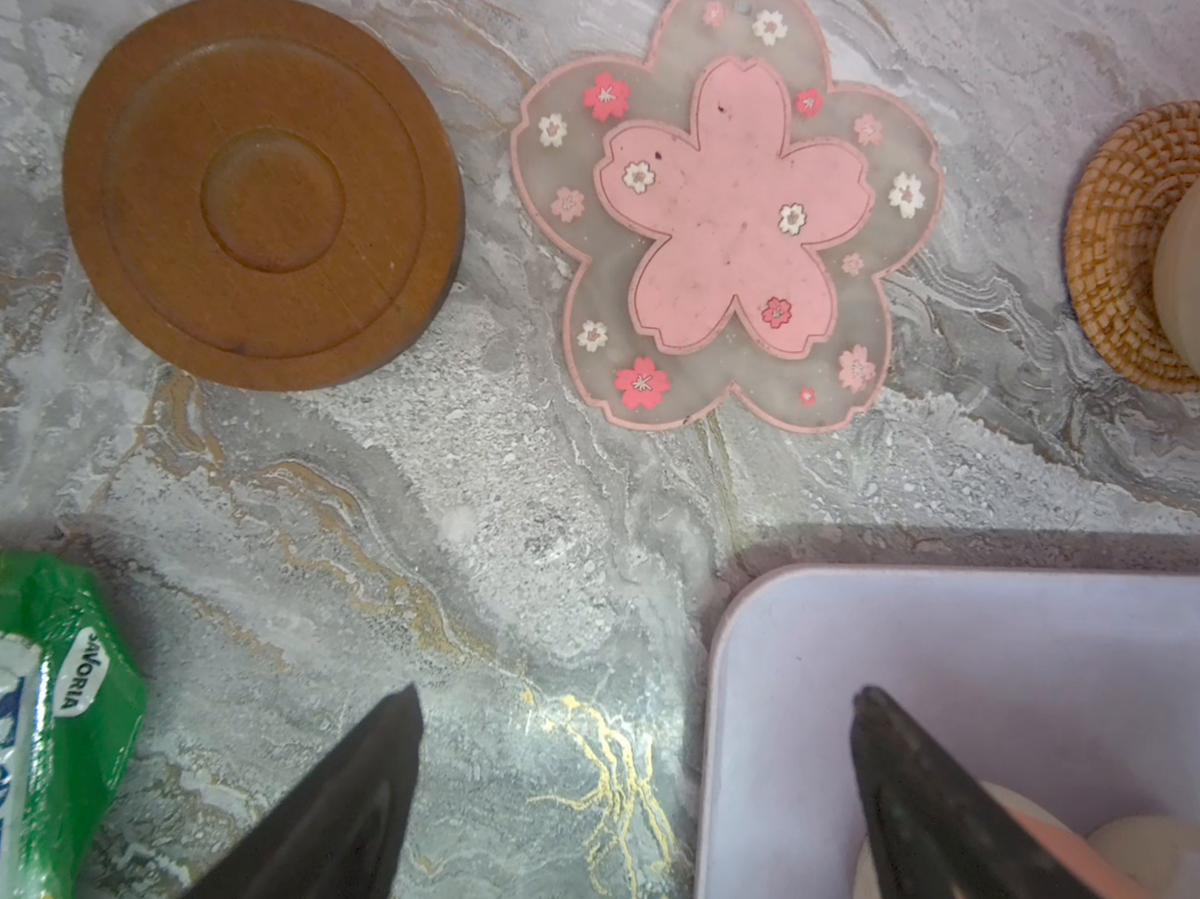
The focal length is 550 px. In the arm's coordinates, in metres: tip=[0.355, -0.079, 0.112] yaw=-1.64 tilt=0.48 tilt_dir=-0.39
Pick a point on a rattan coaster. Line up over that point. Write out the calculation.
Rattan coaster: at (1151, 160)
Spot straight below the gripper: (591, 554)
Error right in the picture ≈ 0.219 m
Error up in the picture ≈ 0.138 m
Picture right, in the arm's axes = (cos(yaw), sin(yaw)) = (cos(-1.64), sin(-1.64)) = (-0.069, -0.998)
Picture up, in the arm's axes = (-sin(yaw), cos(yaw)) = (0.998, -0.069)
Move = error right × picture right + error up × picture up = 0.219 × (-0.069, -0.998) + 0.138 × (0.998, -0.069) = (0.123, -0.228) m
New position = tip + move = (0.355, -0.079) + (0.123, -0.228) = (0.478, -0.307) m
Length of the move = √(0.123² + (-0.228)²) = 0.259 m
Lined up before moving (within 0.02 m)? 0.259 ≥ 0.02, so no
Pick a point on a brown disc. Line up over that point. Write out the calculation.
Brown disc: at (264, 187)
Spot straight below the gripper: (591, 554)
Error right in the picture ≈ -0.100 m
Error up in the picture ≈ 0.111 m
Picture right, in the arm's axes = (cos(yaw), sin(yaw)) = (cos(-1.64), sin(-1.64)) = (-0.069, -0.998)
Picture up, in the arm's axes = (-sin(yaw), cos(yaw)) = (0.998, -0.069)
Move = error right × picture right + error up × picture up = -0.100 × (-0.069, -0.998) + 0.111 × (0.998, -0.069) = (0.118, 0.092) m
New position = tip + move = (0.355, -0.079) + (0.118, 0.092) = (0.473, 0.013) m
Length of the move = √(0.118² + 0.092²) = 0.150 m
Lined up before moving (within 0.02 m)? 0.150 ≥ 0.02, so no
